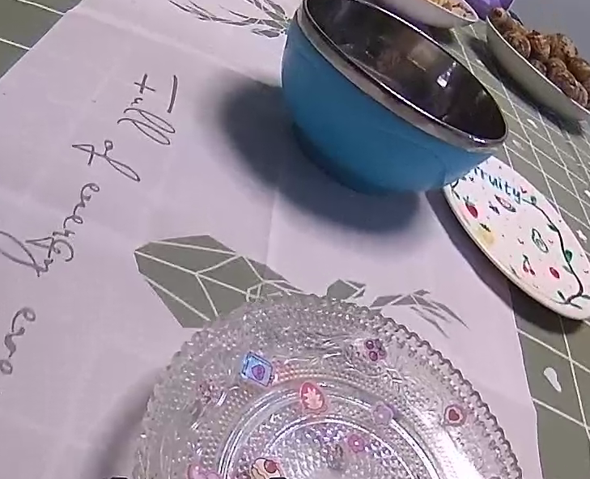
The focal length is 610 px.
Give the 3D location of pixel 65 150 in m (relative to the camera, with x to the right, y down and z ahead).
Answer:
(-0.095, -0.040, 0.240)

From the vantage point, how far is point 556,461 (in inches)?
10.40

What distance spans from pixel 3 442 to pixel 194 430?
55mm

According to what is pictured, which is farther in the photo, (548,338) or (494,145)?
(548,338)

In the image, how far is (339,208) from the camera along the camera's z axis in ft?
1.002

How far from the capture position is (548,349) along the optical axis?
32.7 centimetres

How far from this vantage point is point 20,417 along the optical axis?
0.510ft

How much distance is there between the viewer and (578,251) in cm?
41.6

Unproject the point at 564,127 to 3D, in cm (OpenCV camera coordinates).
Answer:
(33.3, -14.8, 68.7)

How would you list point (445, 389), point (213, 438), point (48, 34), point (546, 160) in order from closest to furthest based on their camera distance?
1. point (213, 438)
2. point (445, 389)
3. point (48, 34)
4. point (546, 160)

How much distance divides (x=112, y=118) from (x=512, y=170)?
303mm

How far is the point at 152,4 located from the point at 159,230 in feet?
0.702

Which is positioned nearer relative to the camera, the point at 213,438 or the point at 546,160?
the point at 213,438

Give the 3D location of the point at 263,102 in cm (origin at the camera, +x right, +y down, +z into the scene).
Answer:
(-1.7, -8.0, 34.4)

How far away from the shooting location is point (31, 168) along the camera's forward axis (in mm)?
224

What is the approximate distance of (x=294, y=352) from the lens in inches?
7.75

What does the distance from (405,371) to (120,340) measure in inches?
3.96

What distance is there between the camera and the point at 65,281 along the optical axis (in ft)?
0.640

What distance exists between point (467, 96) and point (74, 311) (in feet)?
0.852

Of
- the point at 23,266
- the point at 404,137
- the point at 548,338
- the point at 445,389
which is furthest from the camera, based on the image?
the point at 548,338

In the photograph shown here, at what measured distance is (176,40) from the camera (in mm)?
351

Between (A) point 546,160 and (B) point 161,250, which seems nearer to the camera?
(B) point 161,250

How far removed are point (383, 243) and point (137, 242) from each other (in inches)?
5.15
